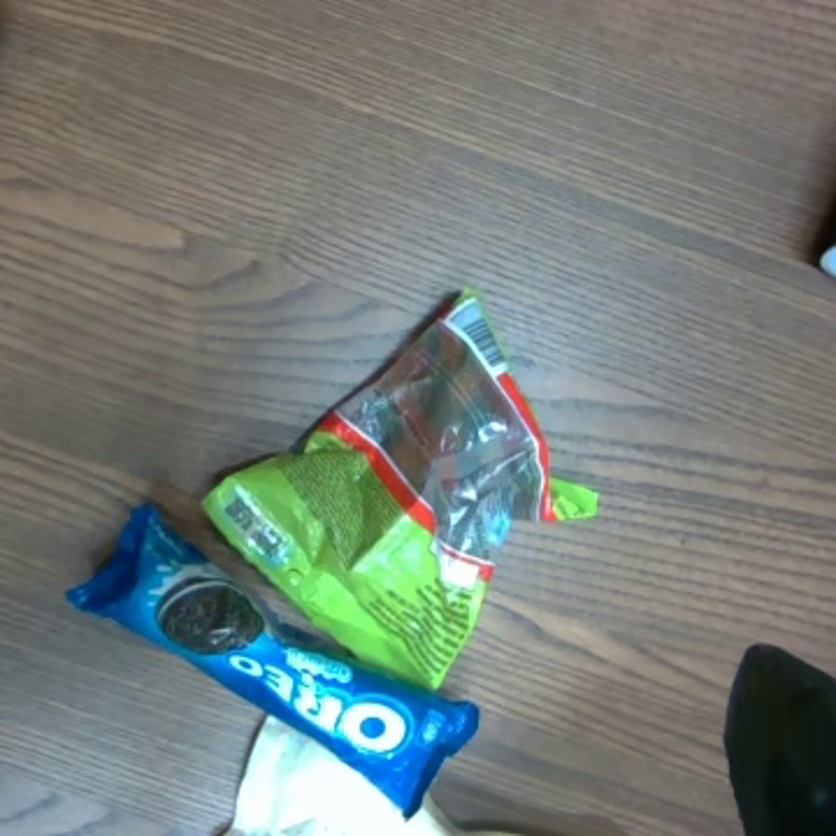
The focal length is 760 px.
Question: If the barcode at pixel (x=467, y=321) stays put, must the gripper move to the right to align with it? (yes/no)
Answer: Yes.

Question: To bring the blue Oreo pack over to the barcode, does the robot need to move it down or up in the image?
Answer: Up.

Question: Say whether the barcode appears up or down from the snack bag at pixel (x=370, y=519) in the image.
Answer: Up.

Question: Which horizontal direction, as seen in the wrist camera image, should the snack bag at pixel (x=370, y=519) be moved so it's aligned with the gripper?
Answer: Left.

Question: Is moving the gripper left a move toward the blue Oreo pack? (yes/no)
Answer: No.

